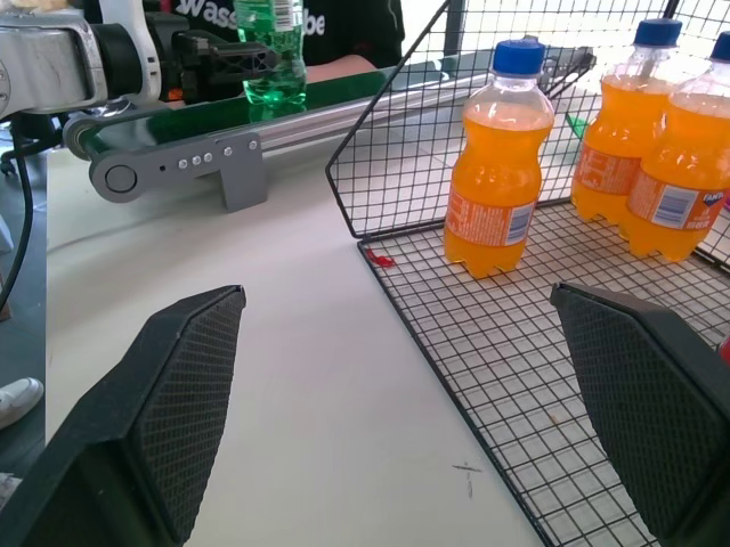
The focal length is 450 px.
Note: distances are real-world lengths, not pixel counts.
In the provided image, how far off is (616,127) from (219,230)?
0.343 metres

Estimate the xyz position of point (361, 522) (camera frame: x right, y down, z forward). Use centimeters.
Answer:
(0.1, 11.6, 20.4)

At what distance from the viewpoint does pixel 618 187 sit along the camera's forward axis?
37.6cm

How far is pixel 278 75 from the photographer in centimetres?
42.7

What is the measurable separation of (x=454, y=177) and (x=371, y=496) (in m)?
0.214

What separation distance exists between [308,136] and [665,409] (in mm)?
415

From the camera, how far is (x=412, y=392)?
0.858 feet

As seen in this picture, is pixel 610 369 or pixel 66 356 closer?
pixel 610 369

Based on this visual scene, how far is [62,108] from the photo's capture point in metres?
0.305

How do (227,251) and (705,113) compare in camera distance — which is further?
(227,251)

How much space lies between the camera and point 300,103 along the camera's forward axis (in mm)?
459

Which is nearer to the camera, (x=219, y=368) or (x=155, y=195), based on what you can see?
(x=219, y=368)

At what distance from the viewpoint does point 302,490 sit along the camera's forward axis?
215 mm

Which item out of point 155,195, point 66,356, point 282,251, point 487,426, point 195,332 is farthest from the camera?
point 155,195

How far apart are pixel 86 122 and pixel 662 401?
0.468 metres

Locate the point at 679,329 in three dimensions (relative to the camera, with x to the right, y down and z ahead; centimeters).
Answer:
(5.1, 1.0, 7.1)

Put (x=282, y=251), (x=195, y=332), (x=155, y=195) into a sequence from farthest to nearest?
(x=155, y=195), (x=282, y=251), (x=195, y=332)

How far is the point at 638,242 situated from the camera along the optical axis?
1.178ft

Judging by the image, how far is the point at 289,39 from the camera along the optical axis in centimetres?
41.8

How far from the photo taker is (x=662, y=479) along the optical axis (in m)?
0.067

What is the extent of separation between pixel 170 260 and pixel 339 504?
241 millimetres

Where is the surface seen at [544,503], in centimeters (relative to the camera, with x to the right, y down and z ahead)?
(8.8, 11.0, 21.0)

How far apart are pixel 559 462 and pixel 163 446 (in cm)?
22.2
